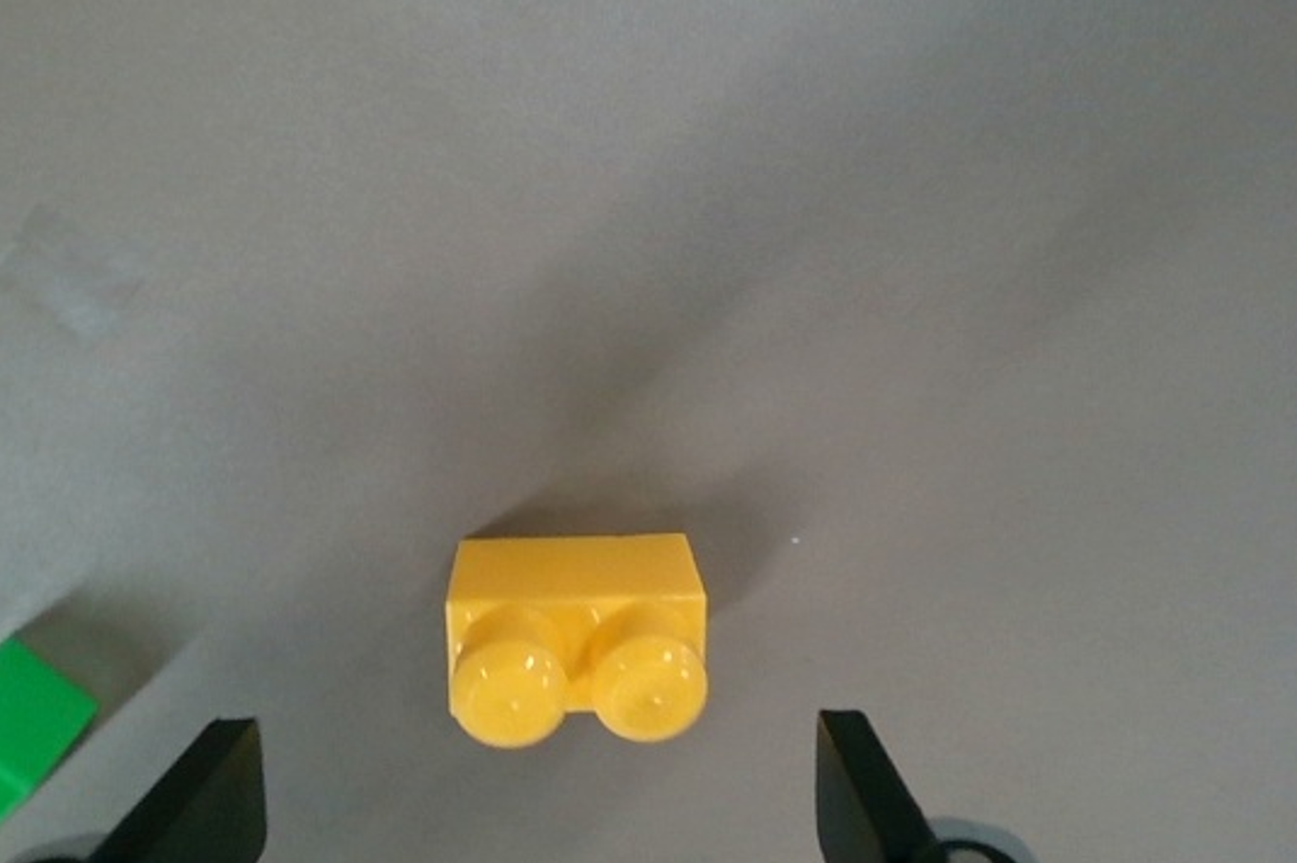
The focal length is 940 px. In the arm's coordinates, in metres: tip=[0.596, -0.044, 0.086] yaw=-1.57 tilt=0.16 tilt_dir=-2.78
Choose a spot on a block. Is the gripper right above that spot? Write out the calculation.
Block: at (561, 624)
Spot straight below the gripper: (545, 540)
Error right in the image ≈ 0.003 m
Error up in the image ≈ -0.012 m
Image right, in the arm's axes = (cos(yaw), sin(yaw)) = (cos(-1.57), sin(-1.57)) = (0.001, -1.000)
Image up, in the arm's axes = (-sin(yaw), cos(yaw)) = (1.000, 0.001)
Move = error right × image right + error up × image up = 0.003 × (0.001, -1.000) + (-0.012) × (1.000, 0.001) = (-0.012, -0.003) m
Target = tip + move = (0.596, -0.044) + (-0.012, -0.003) = (0.584, -0.047) m
Distance to move = √((-0.012)² + (-0.003)²) = 0.012 m
Lined up (within 0.02 m)? 0.012 < 0.02, so yes
